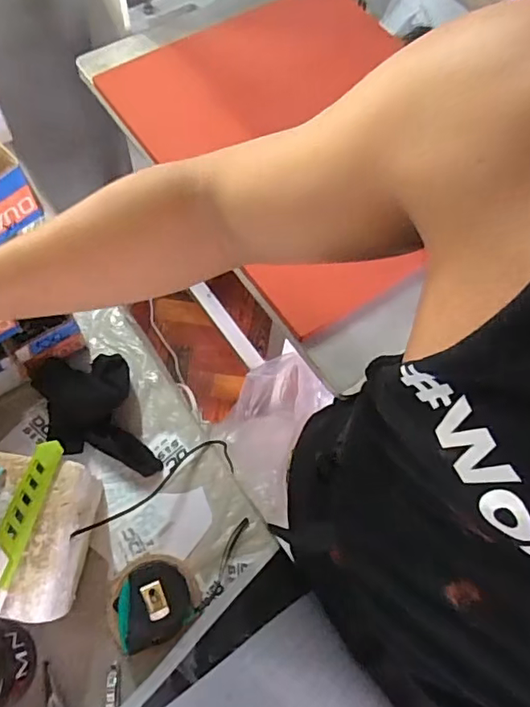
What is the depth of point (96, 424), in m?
0.576
